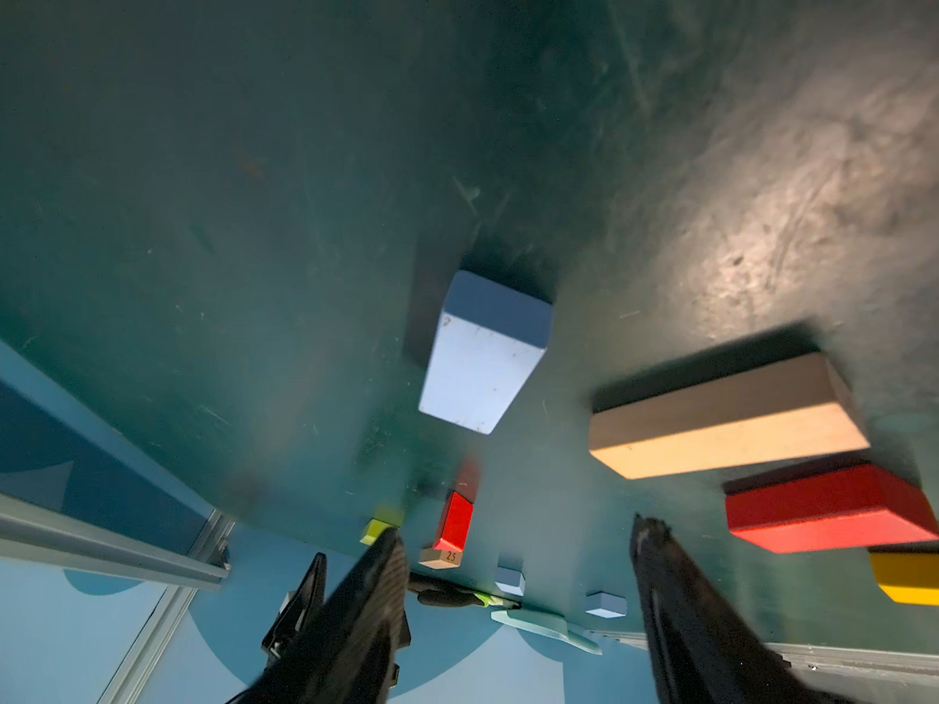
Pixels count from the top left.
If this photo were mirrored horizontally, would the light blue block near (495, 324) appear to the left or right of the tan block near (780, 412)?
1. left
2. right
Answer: 2.
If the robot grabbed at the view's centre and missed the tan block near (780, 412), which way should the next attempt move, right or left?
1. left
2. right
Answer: 2.
